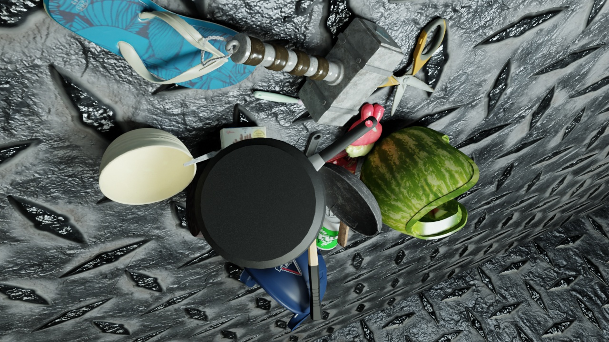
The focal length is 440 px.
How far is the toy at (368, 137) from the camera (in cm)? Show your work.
Endpoints: (380, 105), (351, 157)
Actual size: about 12.9 cm
Size in pixels = sqrt((380 - 351)^2 + (157 - 105)^2) = 60 px
Distance = focal length * actual size / size in pixels = 440 * 12.9 / 60 = 94.6 cm
